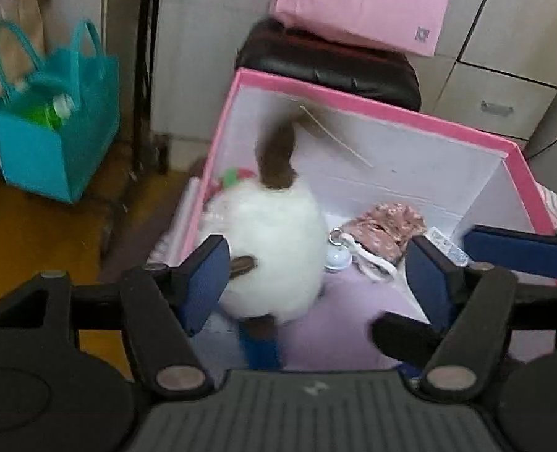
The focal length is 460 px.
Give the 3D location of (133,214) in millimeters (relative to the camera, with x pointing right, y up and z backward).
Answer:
(-346, 19, -1070)

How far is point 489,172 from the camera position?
314 mm

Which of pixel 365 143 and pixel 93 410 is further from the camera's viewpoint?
pixel 365 143

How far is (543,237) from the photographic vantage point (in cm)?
17.3

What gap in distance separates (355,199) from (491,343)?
0.273 meters

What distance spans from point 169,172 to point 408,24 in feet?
2.402

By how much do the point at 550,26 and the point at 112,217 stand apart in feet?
3.718

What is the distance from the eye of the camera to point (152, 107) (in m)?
1.100

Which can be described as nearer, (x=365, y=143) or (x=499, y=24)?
(x=365, y=143)

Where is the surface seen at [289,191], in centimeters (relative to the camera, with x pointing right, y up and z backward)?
(0.6, 1.7, -22.9)

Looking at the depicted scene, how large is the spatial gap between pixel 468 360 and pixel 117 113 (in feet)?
3.549

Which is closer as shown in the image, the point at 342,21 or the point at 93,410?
the point at 93,410

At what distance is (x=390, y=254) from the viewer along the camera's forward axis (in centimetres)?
29.9

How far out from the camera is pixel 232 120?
0.297 meters

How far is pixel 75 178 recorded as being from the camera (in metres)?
0.875

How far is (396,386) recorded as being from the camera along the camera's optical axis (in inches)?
2.55

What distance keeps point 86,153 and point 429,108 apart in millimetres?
826

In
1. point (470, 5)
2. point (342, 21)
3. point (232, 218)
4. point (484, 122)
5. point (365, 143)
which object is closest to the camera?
point (232, 218)

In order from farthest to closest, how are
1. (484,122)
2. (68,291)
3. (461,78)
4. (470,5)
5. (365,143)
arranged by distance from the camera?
(484,122), (461,78), (470,5), (365,143), (68,291)

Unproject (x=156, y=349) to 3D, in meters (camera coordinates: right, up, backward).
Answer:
(-0.021, -0.022, -0.077)

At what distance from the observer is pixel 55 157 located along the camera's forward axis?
79.6 cm

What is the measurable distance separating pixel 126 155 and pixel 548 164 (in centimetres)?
115.8

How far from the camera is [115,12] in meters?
1.046
